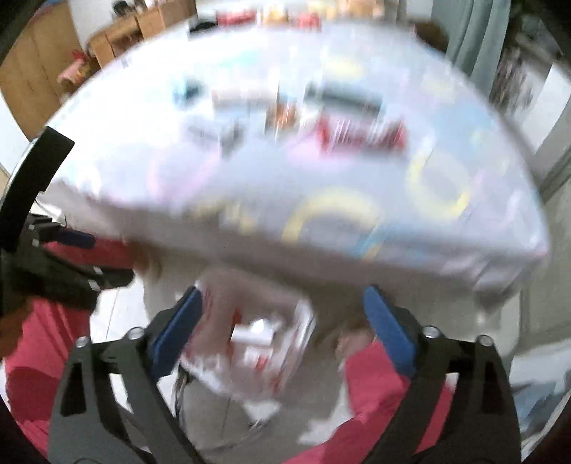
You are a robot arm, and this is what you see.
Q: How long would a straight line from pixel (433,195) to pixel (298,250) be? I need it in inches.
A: 6.9 in
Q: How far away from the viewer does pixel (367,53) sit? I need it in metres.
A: 0.448 m
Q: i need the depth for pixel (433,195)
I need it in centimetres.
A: 21.6 cm
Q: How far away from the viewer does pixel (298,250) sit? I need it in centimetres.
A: 23.3 cm
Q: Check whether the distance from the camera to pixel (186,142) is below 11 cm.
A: no
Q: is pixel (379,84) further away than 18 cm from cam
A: yes
